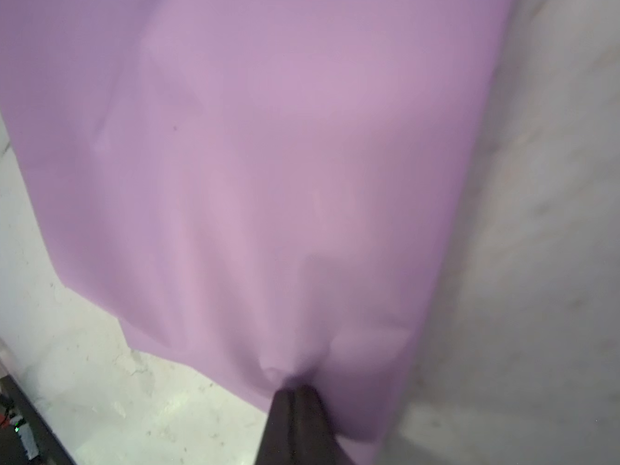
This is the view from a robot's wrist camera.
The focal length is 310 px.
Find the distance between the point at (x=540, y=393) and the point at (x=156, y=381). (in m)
0.154
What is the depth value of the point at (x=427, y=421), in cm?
7.9
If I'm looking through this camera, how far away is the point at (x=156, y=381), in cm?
15.2
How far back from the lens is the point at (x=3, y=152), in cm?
20.1
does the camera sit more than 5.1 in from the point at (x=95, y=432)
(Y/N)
Y
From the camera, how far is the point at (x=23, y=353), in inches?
11.8
